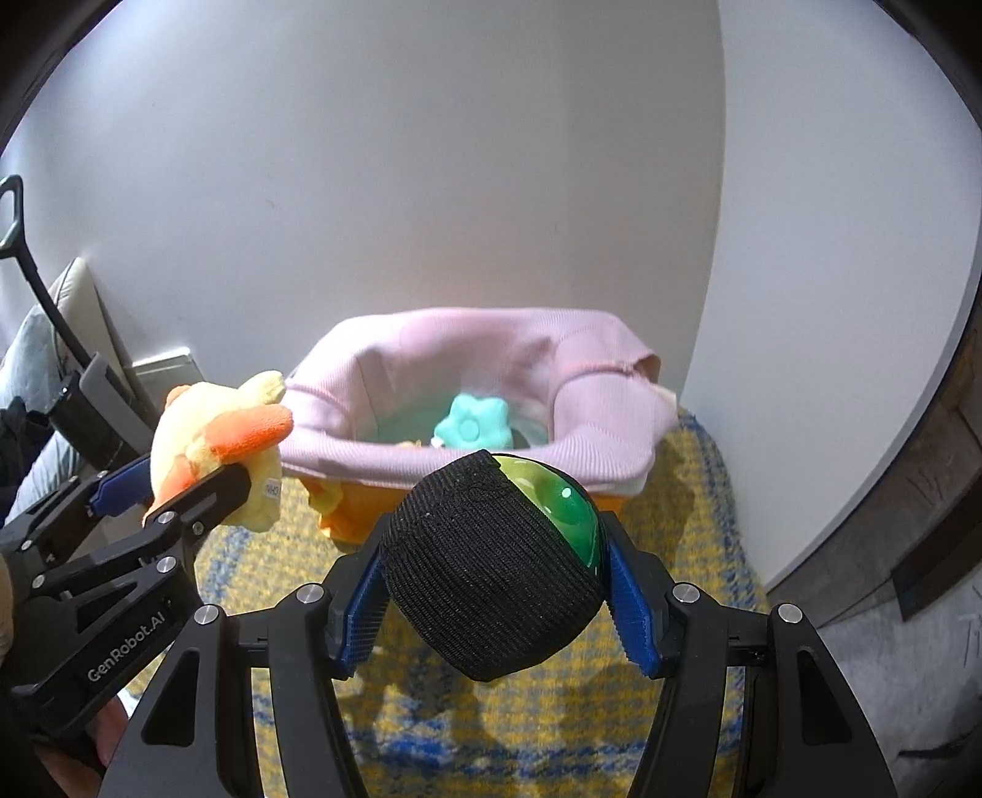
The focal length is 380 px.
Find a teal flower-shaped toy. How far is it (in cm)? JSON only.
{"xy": [470, 427], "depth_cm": 36.1}
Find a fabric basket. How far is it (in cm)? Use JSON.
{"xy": [491, 363], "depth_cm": 36.3}
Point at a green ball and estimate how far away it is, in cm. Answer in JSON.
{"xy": [565, 510], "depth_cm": 8.9}
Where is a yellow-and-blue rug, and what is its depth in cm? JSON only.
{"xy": [694, 491], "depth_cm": 34.7}
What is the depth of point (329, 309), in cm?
47.9
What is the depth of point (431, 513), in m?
0.082
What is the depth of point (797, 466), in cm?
24.3
